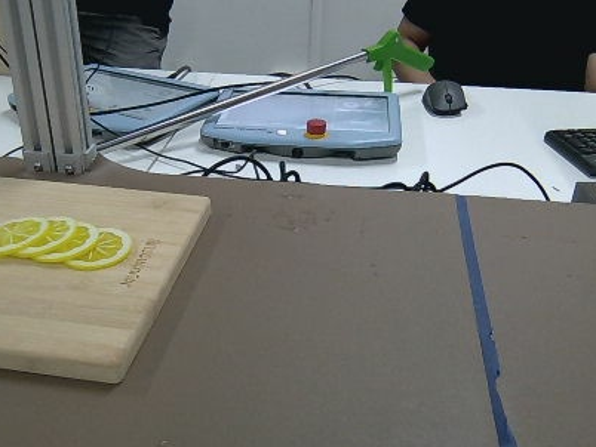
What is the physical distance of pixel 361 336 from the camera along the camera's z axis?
48.2cm

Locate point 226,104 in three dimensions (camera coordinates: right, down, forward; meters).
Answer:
(-0.109, -0.180, 1.039)

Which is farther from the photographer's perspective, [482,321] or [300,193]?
[300,193]

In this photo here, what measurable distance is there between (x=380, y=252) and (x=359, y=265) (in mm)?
30

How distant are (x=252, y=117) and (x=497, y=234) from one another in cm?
53.1

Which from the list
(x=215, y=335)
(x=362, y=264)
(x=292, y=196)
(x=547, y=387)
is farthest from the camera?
(x=292, y=196)

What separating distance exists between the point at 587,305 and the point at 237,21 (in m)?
2.17

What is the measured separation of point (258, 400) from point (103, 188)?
297 mm

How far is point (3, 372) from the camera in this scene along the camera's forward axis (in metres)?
0.43

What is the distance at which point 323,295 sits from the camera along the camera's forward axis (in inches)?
20.70

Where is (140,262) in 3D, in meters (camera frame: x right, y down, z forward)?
(-0.122, 0.030, 0.523)

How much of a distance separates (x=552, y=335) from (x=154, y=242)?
30.9 cm

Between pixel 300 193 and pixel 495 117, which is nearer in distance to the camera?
pixel 300 193

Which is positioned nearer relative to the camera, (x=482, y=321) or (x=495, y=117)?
(x=482, y=321)

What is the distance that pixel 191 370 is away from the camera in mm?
443

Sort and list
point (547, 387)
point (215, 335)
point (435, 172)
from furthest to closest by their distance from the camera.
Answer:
point (435, 172) → point (215, 335) → point (547, 387)

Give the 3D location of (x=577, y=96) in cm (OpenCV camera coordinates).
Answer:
(50.9, -23.1, 128.5)

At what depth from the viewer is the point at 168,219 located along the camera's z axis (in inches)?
22.94

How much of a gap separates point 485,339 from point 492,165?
55.7 centimetres

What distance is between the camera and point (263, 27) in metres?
2.51

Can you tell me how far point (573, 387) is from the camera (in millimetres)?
446

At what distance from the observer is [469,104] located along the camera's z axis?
1228 mm

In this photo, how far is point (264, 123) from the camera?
1039 mm
